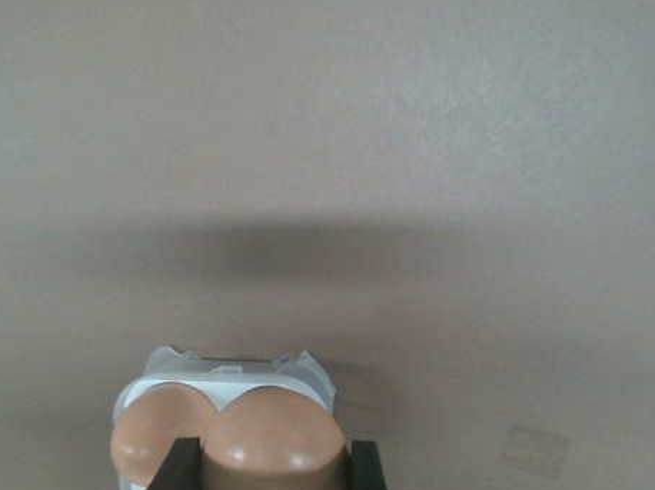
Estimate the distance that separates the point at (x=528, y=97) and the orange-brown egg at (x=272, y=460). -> Roughly 19.4 centimeters.
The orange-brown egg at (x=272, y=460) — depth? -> Roughly 13.6 centimeters.
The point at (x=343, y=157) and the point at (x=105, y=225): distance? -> Roughly 12.5 centimeters.
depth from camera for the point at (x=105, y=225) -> Roughly 27.8 centimeters.
